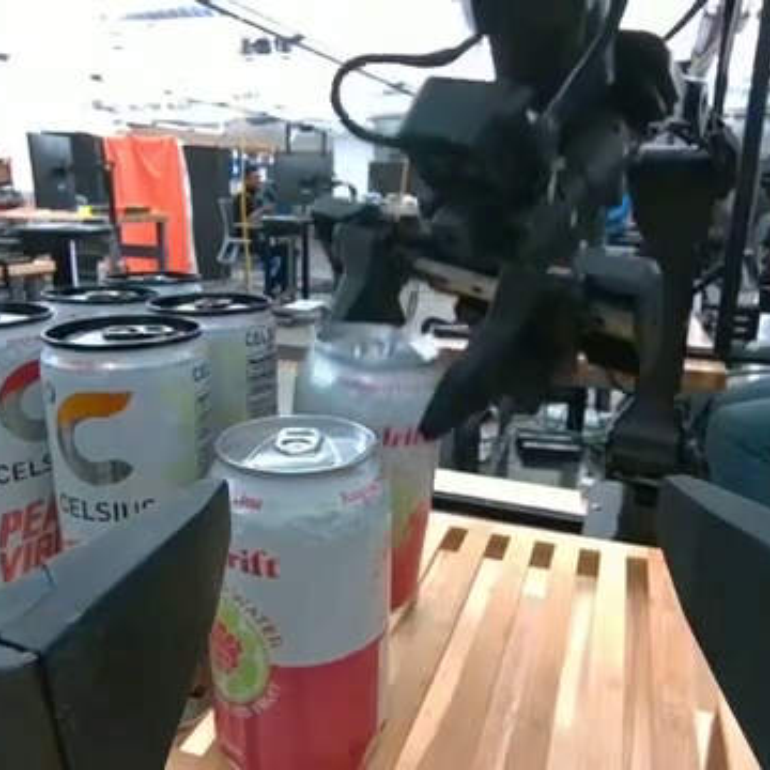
- Robot self-check: advance 0.08m in gripper direction; still short of the tall white can @ (122, 362)? True or false?
- true
- Tell me which way, left or right, the TCP should go for the tall white can @ (122, 362).
- In the photo, the tall white can @ (122, 362) is found to the left of the gripper.
- Does the silver-topped can @ (371, 371) lie left or right of the jaws?
- Relative to the gripper, the silver-topped can @ (371, 371) is on the left.
